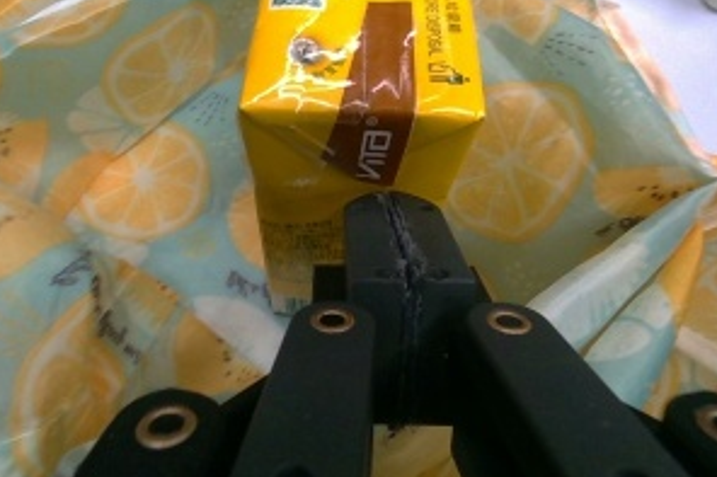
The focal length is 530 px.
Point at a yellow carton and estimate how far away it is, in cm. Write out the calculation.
Pixel: (362, 95)
Edges: (241, 112), (483, 112)
Size in the image = 483 - 241 = 242 px
Actual size ≈ 4.0 cm
Depth = focal length * actual size / size in the image = 530 * 4.0 / 242 = 8.8 cm
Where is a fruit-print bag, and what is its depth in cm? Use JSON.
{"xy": [47, 289], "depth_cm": 12.1}
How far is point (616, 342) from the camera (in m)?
0.10
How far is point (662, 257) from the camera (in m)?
0.11
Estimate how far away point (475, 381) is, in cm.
6.9
